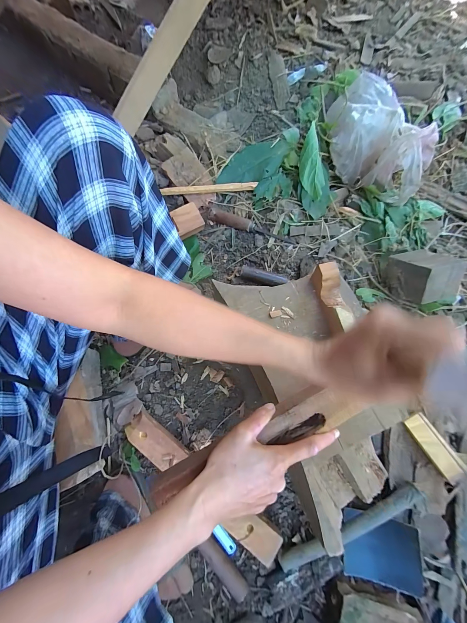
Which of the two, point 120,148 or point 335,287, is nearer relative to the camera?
point 120,148

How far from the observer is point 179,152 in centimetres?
67.8

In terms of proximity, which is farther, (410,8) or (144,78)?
(410,8)

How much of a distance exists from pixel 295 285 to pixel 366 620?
0.563 metres

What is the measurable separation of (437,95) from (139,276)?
111.2 cm

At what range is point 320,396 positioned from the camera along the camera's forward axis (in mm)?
298

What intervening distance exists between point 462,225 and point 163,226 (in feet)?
2.657

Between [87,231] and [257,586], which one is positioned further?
[257,586]

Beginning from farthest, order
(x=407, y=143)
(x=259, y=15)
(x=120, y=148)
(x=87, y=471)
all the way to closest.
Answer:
(x=259, y=15) → (x=407, y=143) → (x=87, y=471) → (x=120, y=148)

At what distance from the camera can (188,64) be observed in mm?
866

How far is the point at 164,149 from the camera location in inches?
27.55

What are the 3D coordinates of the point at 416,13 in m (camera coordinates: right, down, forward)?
(0.702, -1.145, 0.939)

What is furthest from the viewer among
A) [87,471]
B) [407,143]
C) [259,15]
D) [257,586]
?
[259,15]

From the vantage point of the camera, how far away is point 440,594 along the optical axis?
1.437 ft

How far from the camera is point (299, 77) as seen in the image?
2.677ft

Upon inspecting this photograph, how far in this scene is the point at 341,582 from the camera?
1.447ft

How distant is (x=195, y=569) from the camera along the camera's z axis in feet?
1.525

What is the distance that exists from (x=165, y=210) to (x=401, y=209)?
60.9cm

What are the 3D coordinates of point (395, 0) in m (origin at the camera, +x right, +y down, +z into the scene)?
(0.637, -1.221, 0.960)

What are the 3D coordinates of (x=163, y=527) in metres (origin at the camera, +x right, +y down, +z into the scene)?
(-0.064, 0.196, 0.222)

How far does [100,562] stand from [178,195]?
696mm

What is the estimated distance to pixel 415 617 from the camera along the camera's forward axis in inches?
16.36

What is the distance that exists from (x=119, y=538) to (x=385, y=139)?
82.4cm
